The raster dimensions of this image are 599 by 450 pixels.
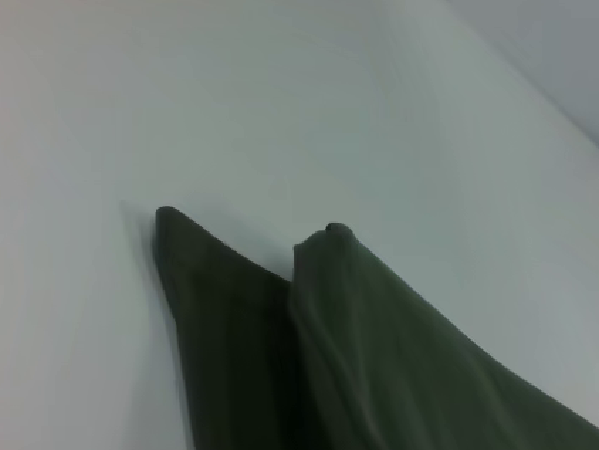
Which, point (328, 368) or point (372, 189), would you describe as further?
point (372, 189)

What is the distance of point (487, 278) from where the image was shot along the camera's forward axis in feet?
1.721

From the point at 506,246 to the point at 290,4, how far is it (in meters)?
0.219

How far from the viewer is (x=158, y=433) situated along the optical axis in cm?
22.9

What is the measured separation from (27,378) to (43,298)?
0.028 metres

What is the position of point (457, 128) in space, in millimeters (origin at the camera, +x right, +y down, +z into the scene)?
(128, -78, 719)

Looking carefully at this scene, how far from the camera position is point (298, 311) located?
315 mm

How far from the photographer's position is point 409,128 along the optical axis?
0.613 m

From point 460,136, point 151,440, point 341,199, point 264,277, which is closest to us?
point 151,440

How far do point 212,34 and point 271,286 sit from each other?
0.589 feet

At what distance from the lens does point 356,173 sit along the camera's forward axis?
18.74 inches

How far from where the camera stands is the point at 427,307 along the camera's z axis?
16.70 inches

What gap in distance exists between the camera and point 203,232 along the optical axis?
30.6 cm

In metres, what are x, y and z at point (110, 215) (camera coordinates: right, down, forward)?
(-0.061, -0.003, 0.278)

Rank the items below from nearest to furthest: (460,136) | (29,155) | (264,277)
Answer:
1. (29,155)
2. (264,277)
3. (460,136)

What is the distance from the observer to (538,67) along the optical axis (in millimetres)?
1156

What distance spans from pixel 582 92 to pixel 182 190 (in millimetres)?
992

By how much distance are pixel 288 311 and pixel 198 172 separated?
0.069 meters

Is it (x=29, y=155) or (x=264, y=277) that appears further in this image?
(x=264, y=277)

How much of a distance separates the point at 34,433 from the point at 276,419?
0.090 metres

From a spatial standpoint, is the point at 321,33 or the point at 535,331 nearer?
the point at 535,331

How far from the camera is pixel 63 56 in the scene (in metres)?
0.323

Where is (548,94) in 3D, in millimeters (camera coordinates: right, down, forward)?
(331, -173, 1189)
